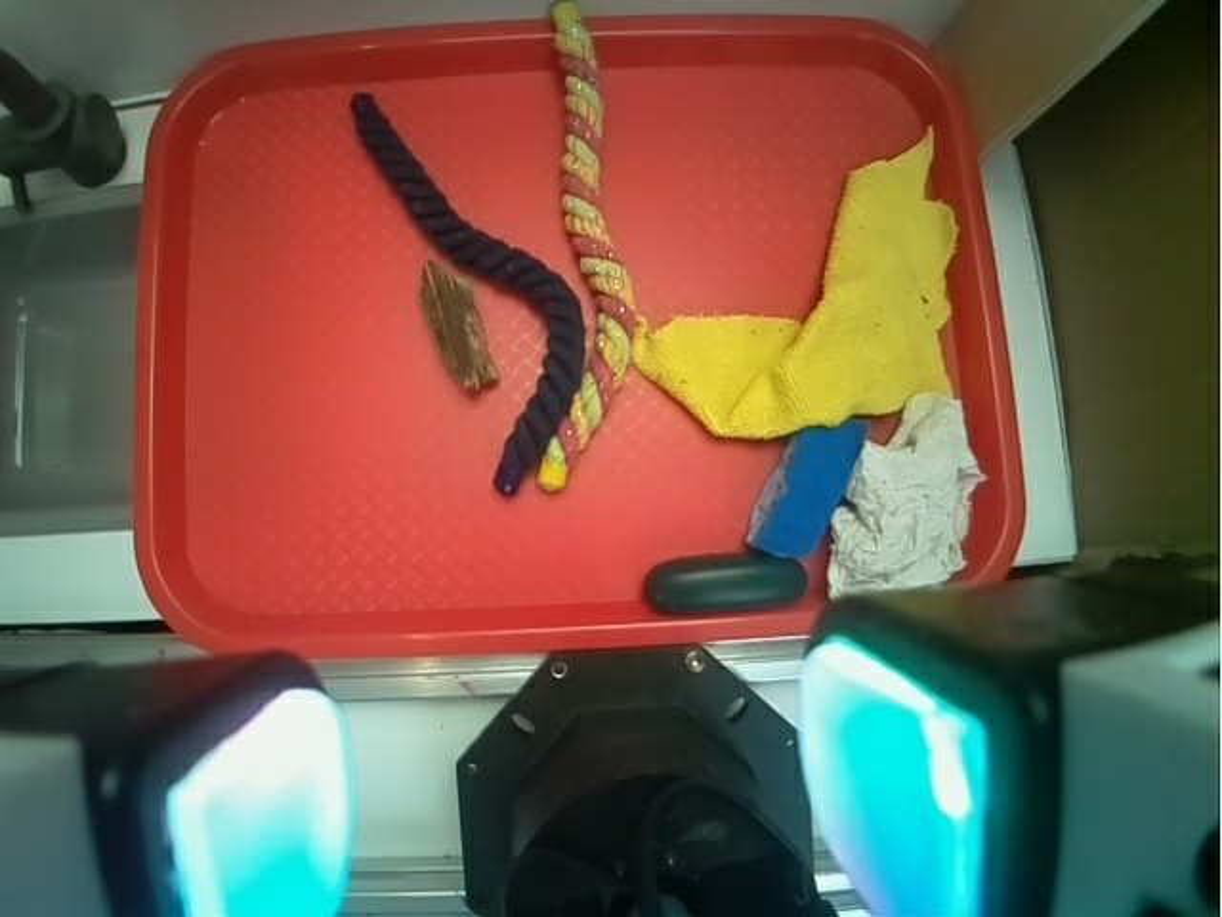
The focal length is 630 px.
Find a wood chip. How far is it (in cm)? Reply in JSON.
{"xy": [461, 325], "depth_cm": 28.7}
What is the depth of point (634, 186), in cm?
30.1
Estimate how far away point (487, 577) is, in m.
0.284
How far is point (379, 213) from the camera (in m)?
0.297
